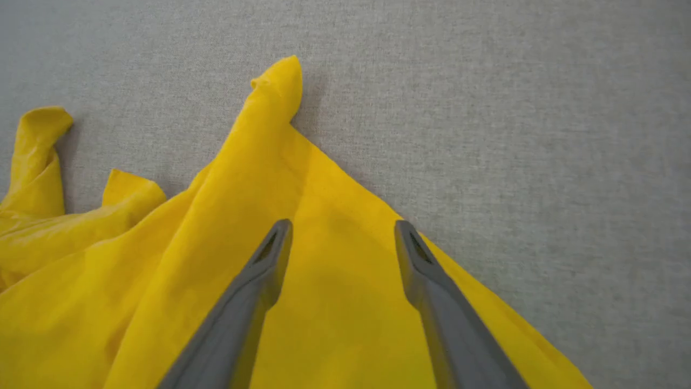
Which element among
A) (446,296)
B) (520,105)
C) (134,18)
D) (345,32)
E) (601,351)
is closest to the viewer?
(446,296)

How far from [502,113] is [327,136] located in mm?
87

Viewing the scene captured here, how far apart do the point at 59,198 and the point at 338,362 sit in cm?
20.5

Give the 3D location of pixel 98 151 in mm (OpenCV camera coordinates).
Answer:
(-164, -28, 172)

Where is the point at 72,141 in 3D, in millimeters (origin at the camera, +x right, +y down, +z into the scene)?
(-193, -37, 182)

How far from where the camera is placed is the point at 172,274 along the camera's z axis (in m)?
0.105

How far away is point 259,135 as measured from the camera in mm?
123

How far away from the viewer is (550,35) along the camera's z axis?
0.444 feet

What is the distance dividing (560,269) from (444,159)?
6.6cm

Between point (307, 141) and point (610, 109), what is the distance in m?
0.146

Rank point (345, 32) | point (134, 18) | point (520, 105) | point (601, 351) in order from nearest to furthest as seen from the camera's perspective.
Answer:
point (601, 351)
point (520, 105)
point (345, 32)
point (134, 18)

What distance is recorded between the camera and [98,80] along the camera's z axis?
19.4cm

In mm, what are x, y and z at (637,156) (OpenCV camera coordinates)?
(131, -16, 112)

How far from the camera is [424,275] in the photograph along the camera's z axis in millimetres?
79

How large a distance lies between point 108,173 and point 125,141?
23 mm

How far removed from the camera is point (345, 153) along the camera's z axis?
0.137 meters

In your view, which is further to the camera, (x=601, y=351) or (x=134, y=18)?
(x=134, y=18)

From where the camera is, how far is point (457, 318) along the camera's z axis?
65mm

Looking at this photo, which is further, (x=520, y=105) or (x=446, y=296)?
(x=520, y=105)

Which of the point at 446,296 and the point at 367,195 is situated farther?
the point at 367,195

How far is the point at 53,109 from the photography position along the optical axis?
0.173 metres

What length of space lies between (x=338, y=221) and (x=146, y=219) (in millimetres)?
88

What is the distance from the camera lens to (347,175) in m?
0.129
